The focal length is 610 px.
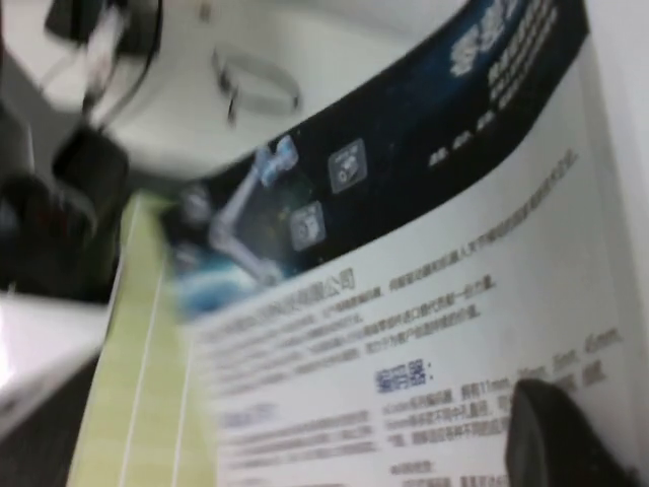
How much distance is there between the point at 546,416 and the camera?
97 mm

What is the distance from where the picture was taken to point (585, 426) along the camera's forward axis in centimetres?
9.4

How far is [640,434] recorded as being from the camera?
93mm

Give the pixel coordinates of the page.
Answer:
(407,304)

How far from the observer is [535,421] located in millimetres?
98

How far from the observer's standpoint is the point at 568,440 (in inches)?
3.54

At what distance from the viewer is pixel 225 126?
0.758 m
